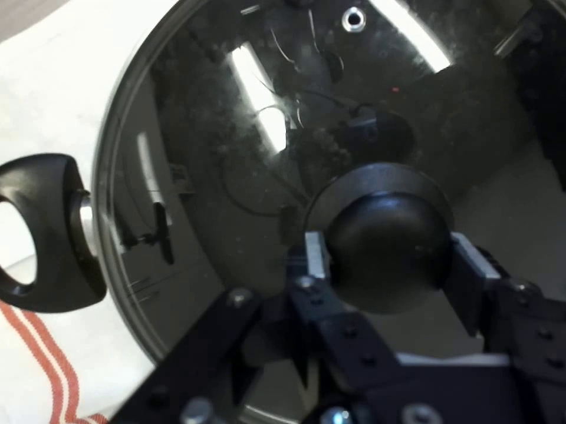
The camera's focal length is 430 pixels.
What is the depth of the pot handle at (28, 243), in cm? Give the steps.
True span ≈ 7.6 cm
Opposite edges: (13, 160), (42, 312)
Apparent span = √((42 - 13)² + (312 - 160)²) = 155 px
Depth = focal length × true span / apparent span = 430 × 7.6 / 155 = 21.1 cm
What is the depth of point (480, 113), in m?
0.19
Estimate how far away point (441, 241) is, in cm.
15.5
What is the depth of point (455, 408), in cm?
8.1
